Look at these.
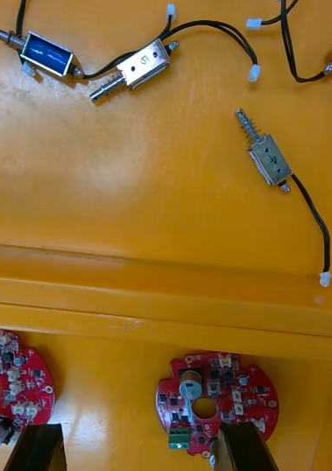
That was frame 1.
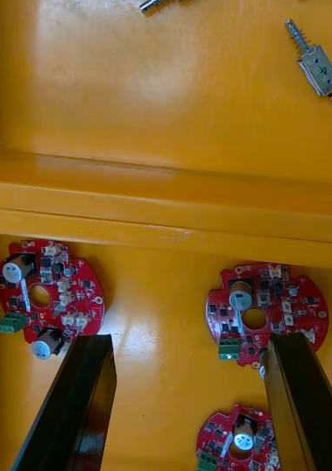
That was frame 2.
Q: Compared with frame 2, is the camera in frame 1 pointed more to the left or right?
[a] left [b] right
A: [b]
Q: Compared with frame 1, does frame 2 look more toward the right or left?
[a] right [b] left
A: [b]
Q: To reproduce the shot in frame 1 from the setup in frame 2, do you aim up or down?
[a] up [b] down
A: [a]
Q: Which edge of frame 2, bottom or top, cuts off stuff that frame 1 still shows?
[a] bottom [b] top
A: [b]
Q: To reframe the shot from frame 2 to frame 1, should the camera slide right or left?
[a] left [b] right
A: [b]
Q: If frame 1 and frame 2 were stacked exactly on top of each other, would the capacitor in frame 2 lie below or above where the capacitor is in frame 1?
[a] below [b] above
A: [b]
